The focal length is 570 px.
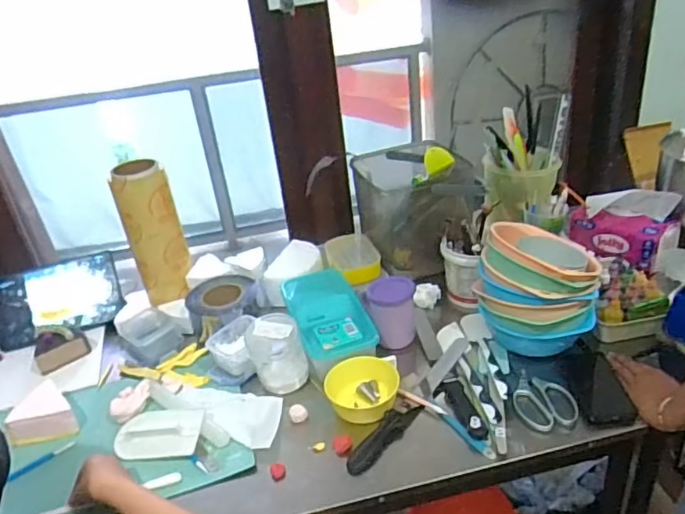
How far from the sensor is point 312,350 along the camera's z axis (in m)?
0.961

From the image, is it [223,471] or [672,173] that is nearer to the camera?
[223,471]

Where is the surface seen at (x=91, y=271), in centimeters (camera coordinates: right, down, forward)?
(-51.6, 3.1, 119.3)

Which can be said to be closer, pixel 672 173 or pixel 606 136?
pixel 672 173

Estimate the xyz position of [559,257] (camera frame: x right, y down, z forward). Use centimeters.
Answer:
(35.7, 0.1, 93.6)

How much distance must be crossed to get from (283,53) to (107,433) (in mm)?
814

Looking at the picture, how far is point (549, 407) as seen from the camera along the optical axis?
33.90 inches

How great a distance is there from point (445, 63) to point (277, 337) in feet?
6.492

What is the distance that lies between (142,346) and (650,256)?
0.967 m

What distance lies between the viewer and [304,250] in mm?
1191

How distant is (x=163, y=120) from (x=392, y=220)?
5.794 feet

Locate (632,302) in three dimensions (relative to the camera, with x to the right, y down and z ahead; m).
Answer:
(0.490, 0.077, 0.959)

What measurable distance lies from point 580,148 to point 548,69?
1207mm

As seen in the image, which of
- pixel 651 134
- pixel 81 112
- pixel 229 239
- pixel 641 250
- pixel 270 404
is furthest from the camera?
pixel 229 239

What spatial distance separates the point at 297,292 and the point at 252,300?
8.6 centimetres

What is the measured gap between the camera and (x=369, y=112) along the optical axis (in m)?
2.789

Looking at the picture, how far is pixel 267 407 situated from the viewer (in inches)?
36.20

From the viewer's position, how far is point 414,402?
2.992ft

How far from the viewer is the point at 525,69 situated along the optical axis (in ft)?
8.049

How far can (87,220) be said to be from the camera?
2.663 m

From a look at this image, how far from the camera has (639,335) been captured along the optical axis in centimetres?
95.0

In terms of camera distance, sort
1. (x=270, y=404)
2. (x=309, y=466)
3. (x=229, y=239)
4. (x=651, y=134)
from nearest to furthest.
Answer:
1. (x=309, y=466)
2. (x=270, y=404)
3. (x=651, y=134)
4. (x=229, y=239)

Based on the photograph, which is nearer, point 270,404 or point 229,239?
point 270,404
